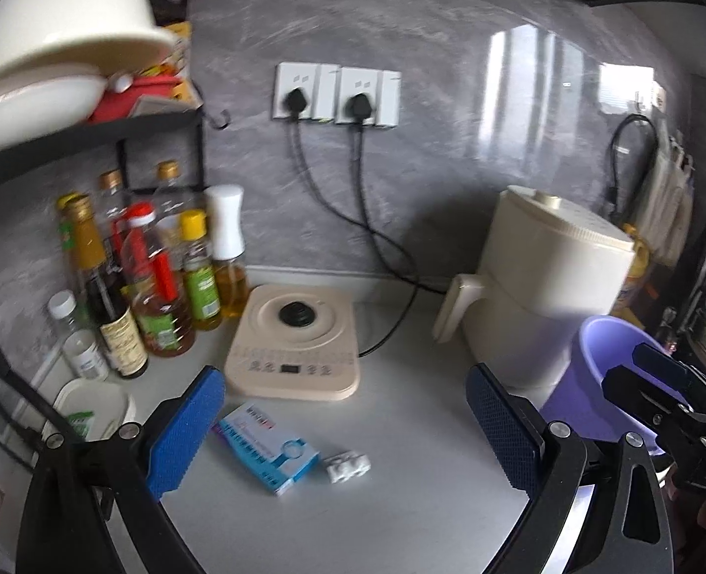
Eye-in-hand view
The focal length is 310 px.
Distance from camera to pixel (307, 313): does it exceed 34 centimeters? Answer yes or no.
Yes.
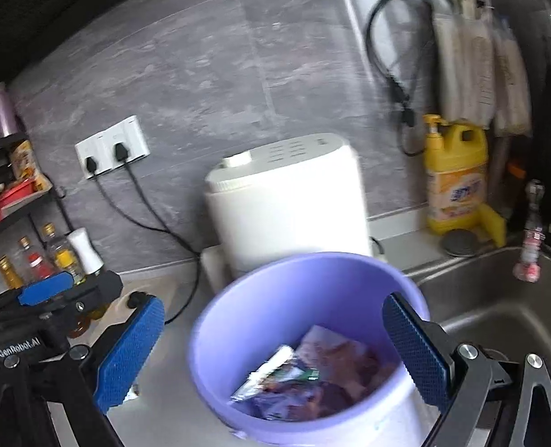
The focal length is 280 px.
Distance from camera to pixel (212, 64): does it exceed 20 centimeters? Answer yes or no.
Yes.
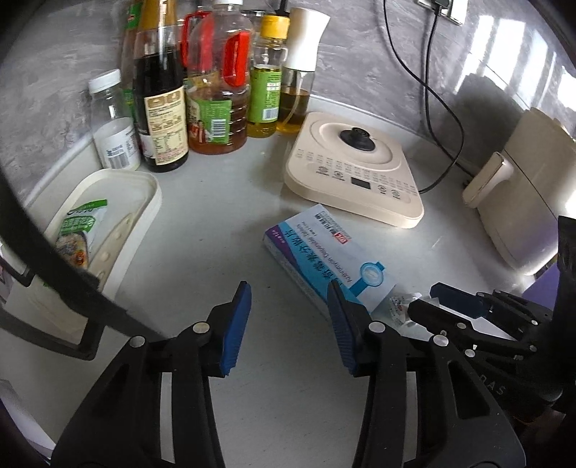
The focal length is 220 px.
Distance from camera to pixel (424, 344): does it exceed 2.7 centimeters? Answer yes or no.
Yes.
